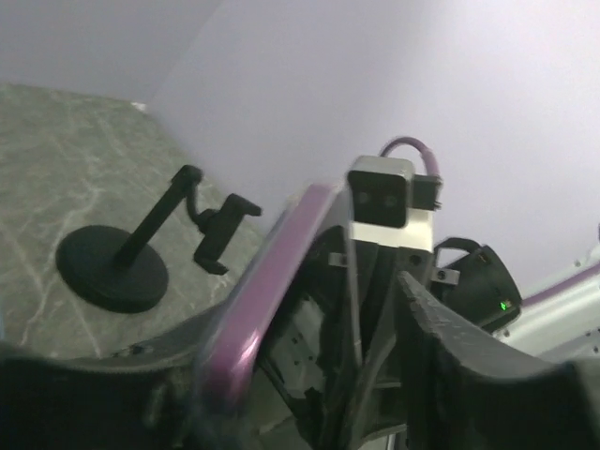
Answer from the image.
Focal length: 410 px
Would you say the stand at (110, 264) is less than 20 centimetres from the gripper's fingertips?
1) No
2) Yes
1)
